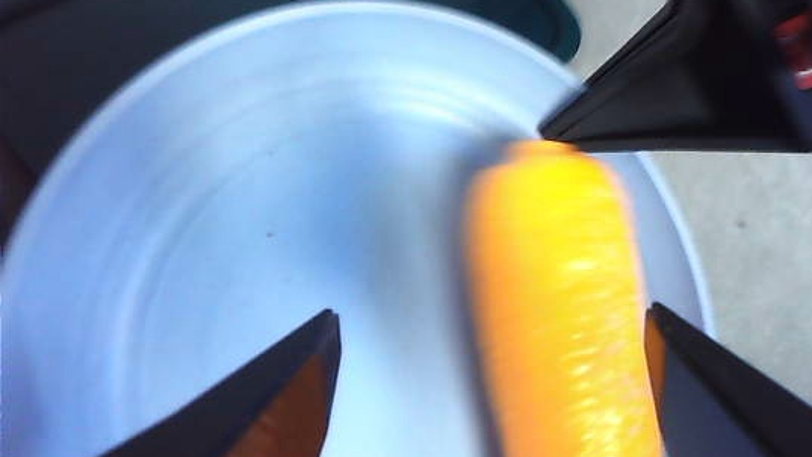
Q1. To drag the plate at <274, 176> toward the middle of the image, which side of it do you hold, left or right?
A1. right

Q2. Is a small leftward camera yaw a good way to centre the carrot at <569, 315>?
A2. no

